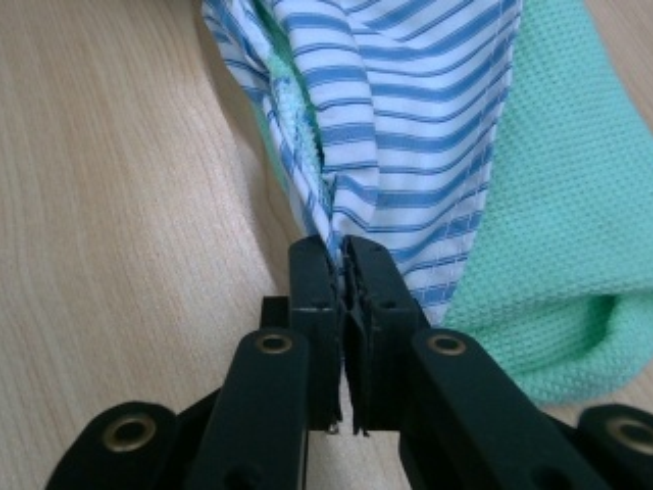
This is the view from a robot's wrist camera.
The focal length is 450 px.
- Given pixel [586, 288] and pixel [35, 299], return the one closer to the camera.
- Pixel [35, 299].
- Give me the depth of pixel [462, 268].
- Approx. 100 millimeters.
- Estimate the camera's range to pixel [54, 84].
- Approx. 124 millimeters.
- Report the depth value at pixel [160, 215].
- Approx. 119 millimeters.
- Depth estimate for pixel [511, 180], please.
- Approx. 134 millimeters.
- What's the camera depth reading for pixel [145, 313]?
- Approx. 110 millimeters.
